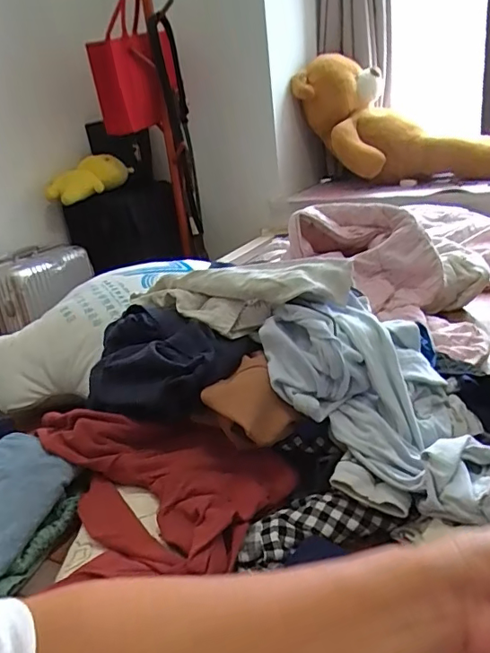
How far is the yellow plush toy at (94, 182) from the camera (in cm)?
175.7
